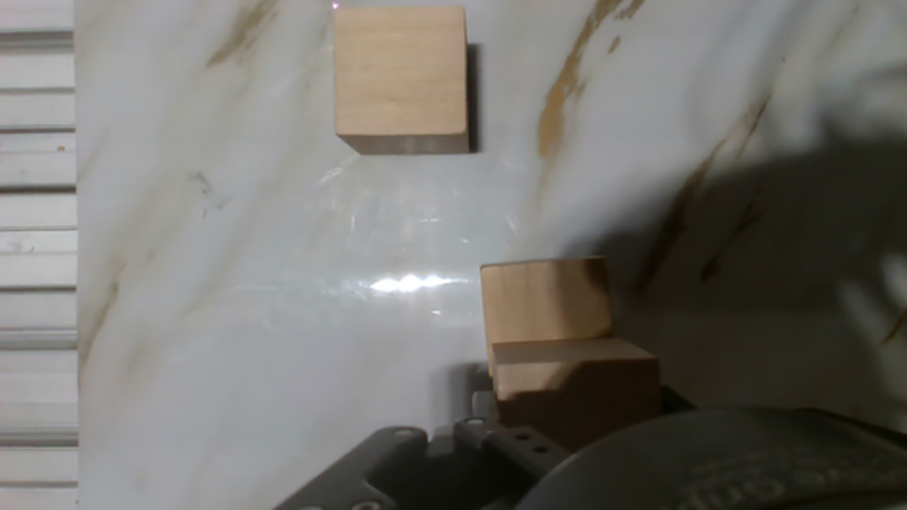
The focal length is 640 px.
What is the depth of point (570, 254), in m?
0.289
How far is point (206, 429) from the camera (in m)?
0.294
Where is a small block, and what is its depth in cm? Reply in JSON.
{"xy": [546, 302], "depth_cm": 23.8}
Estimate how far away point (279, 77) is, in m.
0.293
